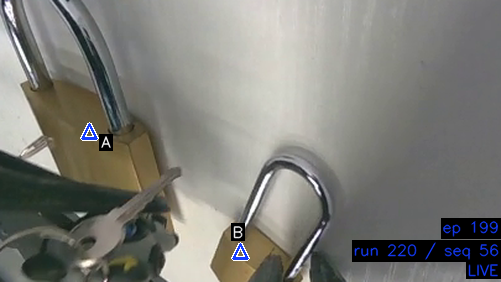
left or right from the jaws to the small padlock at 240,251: left
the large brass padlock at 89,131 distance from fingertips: 8.5cm
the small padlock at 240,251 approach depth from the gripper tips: 0.6cm
